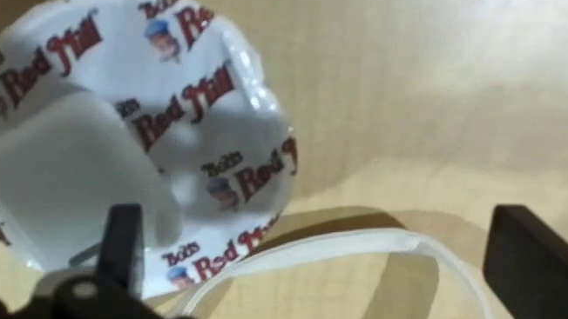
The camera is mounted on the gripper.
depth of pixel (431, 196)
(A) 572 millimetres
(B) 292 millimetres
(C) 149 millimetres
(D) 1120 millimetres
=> B
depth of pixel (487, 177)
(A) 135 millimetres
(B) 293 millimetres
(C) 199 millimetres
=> B
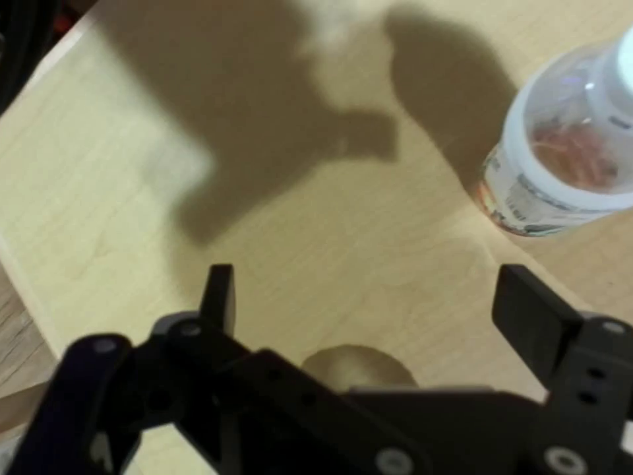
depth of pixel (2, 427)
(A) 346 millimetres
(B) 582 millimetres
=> B
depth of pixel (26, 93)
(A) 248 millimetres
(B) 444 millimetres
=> B
